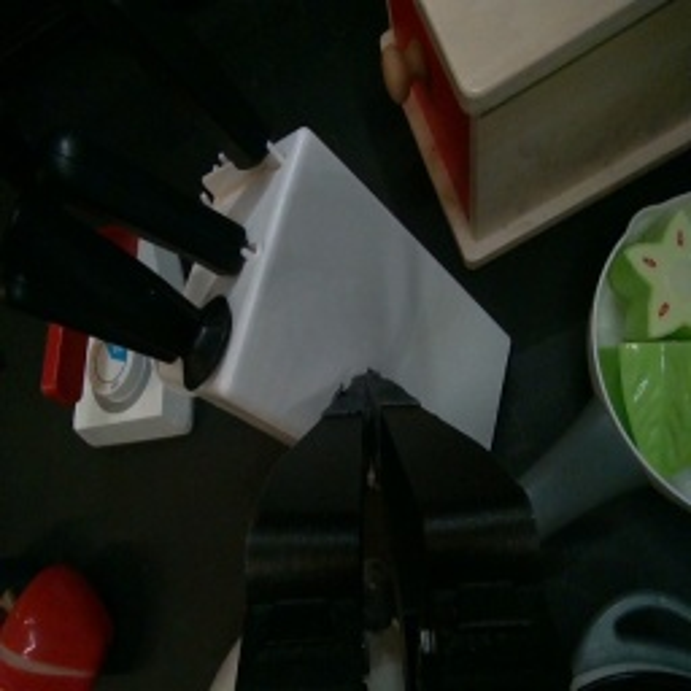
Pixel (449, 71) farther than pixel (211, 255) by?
40 mm
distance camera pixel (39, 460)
300 mm
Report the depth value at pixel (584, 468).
182 mm
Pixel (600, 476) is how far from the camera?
182 mm
